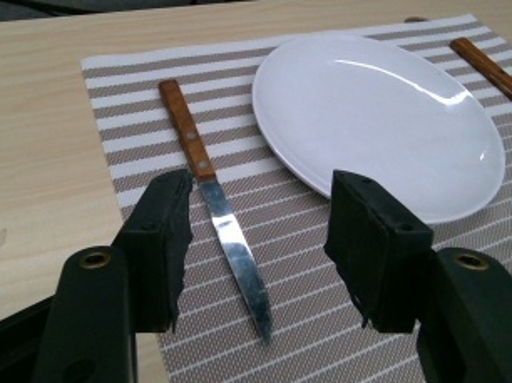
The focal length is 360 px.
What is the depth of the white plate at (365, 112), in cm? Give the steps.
Physical span ≈ 19.7 cm
Edges: (253, 91), (504, 160)
Span in pixels = √((504 − 253)² + (160 − 91)²) = 260 px
Depth = focal length × physical span ÷ span in pixels = 360 × 19.7 ÷ 260 = 27.3 cm
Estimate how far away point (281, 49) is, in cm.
31.5
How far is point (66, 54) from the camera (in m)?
0.303
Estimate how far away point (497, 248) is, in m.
0.246
